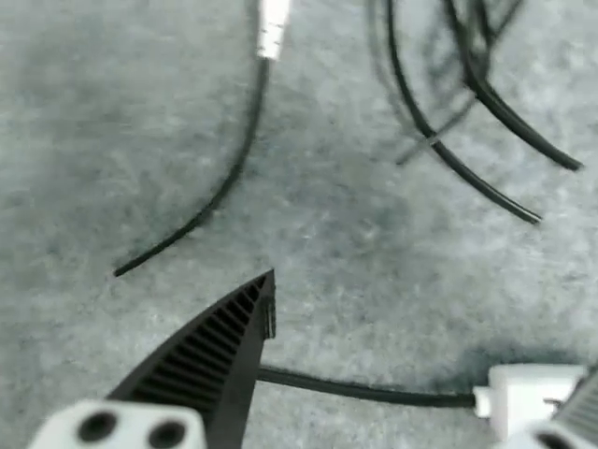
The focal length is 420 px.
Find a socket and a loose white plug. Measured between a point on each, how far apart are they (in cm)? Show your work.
Socket: pixel (527, 397), depth ≈ 16.6 cm
Loose white plug: pixel (272, 23), depth ≈ 18.5 cm
Difference across the image ≈ 18.6 cm
Depth difference = 18.5 − 16.6 = 1.9 cm
Straight-line distance = √(difference across the image² + depth difference²) = √(18.6² + 1.9²) = 18.7 cm
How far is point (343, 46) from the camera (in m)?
0.193
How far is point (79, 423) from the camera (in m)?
0.071
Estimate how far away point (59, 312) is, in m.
0.204
